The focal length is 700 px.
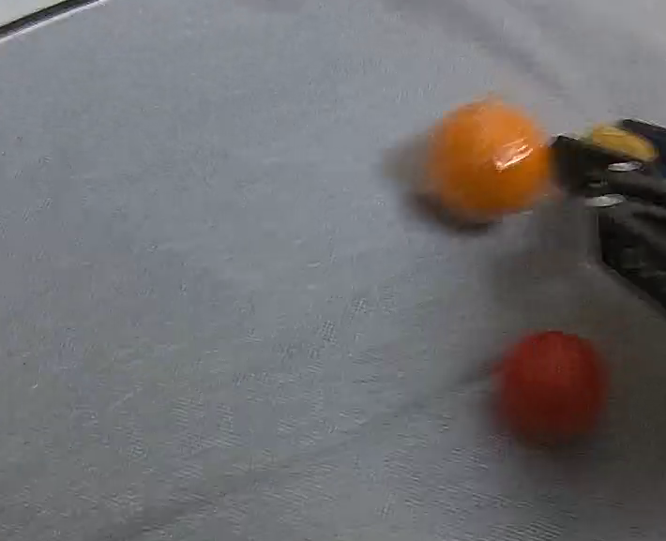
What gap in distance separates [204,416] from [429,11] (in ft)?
0.62

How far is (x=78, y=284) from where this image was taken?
18.2 cm

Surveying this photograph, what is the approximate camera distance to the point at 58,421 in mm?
160

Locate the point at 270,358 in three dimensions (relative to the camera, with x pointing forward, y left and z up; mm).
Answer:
(177, 16, -22)

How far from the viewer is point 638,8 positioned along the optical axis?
0.31 metres

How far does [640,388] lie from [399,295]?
75 mm

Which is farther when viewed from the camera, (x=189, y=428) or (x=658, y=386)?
(x=658, y=386)

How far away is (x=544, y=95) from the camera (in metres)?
0.25

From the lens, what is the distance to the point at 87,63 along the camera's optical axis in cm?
23.2

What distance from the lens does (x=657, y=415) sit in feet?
0.59

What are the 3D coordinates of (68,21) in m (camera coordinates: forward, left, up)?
(0.244, 0.097, 0.100)

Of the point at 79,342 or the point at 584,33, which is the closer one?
the point at 79,342

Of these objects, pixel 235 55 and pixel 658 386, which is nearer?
pixel 658 386

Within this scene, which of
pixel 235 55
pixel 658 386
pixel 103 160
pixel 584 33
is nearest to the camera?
pixel 658 386

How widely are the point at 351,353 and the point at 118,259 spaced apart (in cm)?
6.9

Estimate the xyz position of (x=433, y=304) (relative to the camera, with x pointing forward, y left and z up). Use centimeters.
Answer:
(19.3, -2.8, -0.9)

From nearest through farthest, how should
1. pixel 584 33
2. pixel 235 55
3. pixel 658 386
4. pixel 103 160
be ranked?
pixel 658 386 < pixel 103 160 < pixel 235 55 < pixel 584 33

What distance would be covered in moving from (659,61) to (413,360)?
0.20 meters

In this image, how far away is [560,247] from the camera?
0.693 ft

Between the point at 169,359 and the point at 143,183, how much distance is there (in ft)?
0.20

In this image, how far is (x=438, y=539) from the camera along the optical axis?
15.5 centimetres

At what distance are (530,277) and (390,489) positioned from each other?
0.263ft

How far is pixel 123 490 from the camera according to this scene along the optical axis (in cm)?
15.2
